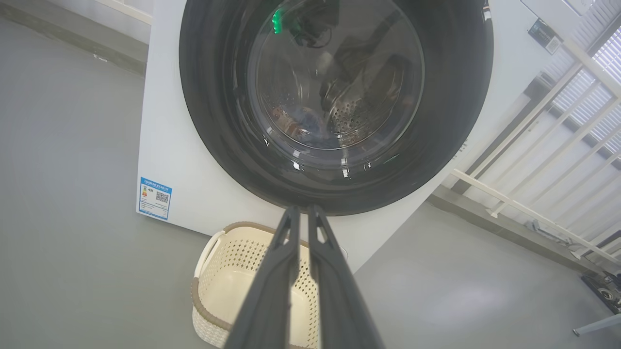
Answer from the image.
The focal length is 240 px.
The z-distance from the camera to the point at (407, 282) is 854 mm.
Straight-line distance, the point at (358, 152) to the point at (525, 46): 318 mm.
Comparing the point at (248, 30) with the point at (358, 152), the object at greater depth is the point at (358, 152).
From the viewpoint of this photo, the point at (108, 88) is 905 mm away.
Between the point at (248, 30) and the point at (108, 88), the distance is 915 mm.
